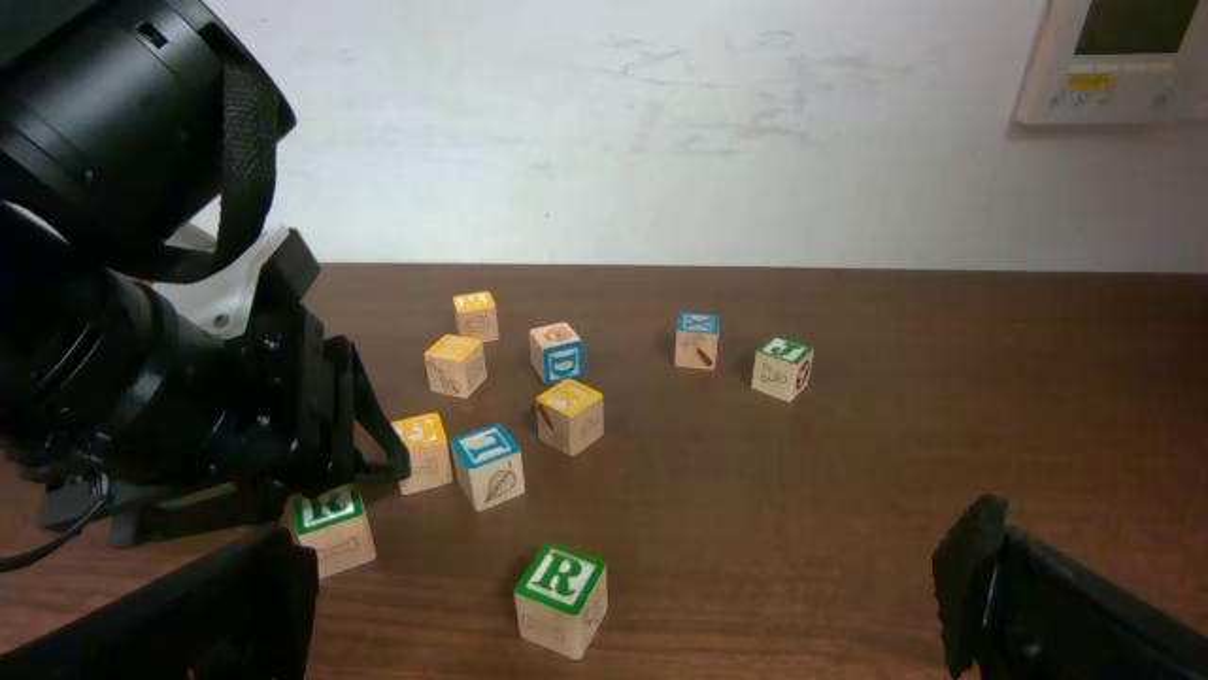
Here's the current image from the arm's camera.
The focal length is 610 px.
- Please work out how wide the yellow-faced cube at pixel (x=455, y=359) is. A rough figure will do. Tell me briefly.
- Roughly 4 centimeters.
- Can you tell how far the yellow-faced cube at pixel (x=455, y=359) is from the camera? A rough figure will do. Answer in a sentence.
- Its depth is about 41 centimeters.
